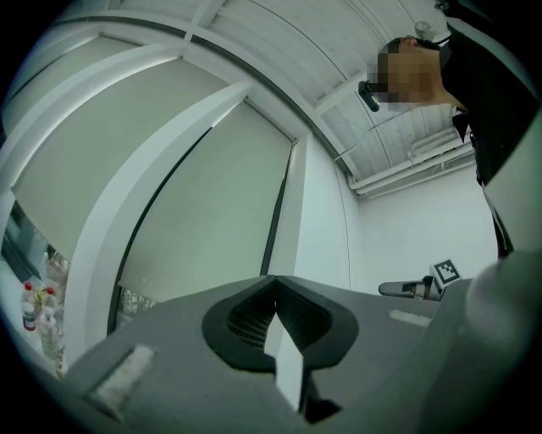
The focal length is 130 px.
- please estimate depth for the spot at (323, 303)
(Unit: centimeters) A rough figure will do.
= 6
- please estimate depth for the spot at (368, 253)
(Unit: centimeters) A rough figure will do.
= 151
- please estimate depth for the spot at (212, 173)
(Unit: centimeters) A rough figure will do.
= 70
